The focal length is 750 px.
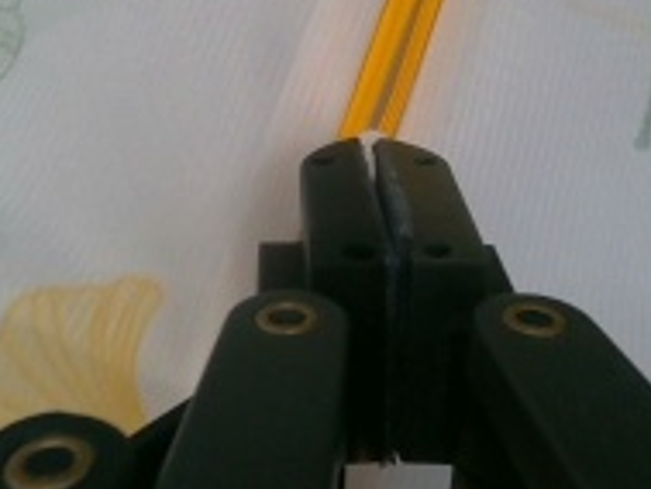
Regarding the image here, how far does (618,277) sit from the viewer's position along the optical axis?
12.3 cm

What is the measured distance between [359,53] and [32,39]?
5.8cm

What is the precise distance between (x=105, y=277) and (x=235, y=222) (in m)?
0.022

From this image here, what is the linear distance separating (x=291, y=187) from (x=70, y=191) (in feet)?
0.119

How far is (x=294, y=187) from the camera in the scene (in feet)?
0.411

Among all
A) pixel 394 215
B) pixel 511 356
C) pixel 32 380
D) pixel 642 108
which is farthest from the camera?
pixel 642 108

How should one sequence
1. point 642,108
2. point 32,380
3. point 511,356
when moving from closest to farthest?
point 511,356, point 32,380, point 642,108

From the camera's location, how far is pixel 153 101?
0.128 meters

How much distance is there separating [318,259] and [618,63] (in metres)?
0.085

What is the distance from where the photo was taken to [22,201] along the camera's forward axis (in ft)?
0.395

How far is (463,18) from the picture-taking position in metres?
0.138

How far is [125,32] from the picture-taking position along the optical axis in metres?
0.133

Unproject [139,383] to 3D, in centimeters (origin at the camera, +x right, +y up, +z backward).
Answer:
(-2.8, -2.1, -11.2)

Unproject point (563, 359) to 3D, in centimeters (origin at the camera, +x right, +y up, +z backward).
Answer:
(2.2, -1.1, -7.0)

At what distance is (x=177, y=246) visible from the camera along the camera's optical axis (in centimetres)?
12.0

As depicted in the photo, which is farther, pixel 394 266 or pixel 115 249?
pixel 115 249

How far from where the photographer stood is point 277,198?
4.88 inches

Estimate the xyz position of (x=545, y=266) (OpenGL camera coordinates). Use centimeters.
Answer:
(3.6, -0.4, -12.3)

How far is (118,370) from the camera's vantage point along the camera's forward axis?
11.3cm

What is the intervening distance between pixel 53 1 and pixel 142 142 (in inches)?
1.32

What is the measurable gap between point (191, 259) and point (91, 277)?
0.016 m

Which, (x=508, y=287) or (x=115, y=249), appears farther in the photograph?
(x=115, y=249)

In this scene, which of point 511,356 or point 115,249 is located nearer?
point 511,356
